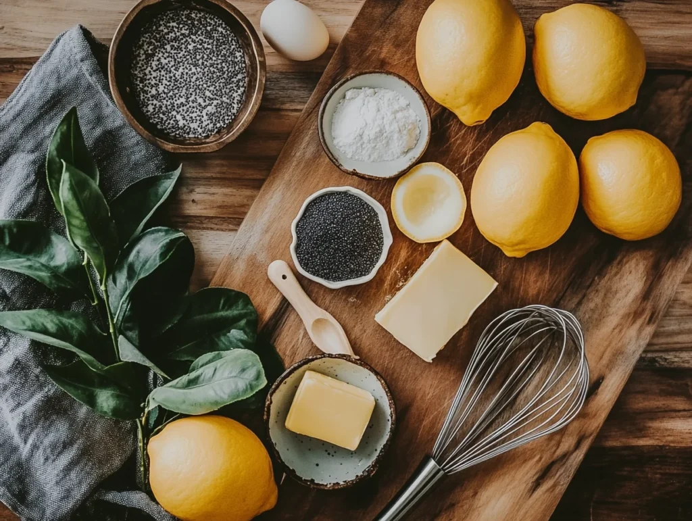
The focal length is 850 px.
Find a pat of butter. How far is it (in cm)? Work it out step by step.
Pixel: (436, 301)
Edges: (400, 341), (473, 262)
Apparent size = √((473 − 400)² + (341 − 262)²) = 108 px
Physical size ≈ 7.0 cm
Distance = focal length × physical size ÷ apparent size = 850 × 7.0 ÷ 108 = 55.1 cm
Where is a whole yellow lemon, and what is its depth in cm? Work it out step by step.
Pixel: (525, 190)
Edges: (506, 254), (546, 123)
Apparent size = √((546 − 506)² + (254 − 123)²) = 137 px
Physical size ≈ 8.3 cm
Distance = focal length × physical size ÷ apparent size = 850 × 8.3 ÷ 137 = 51.5 cm
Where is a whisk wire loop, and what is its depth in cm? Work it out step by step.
Pixel: (515, 386)
Edges: (443, 469), (574, 316)
Apparent size = √((574 − 443)² + (469 − 316)²) = 201 px
Physical size ≈ 13.6 cm
Distance = focal length × physical size ÷ apparent size = 850 × 13.6 ÷ 201 = 57.5 cm
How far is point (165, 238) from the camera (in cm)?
50.2
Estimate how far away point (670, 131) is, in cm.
56.9
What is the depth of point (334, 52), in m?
0.570
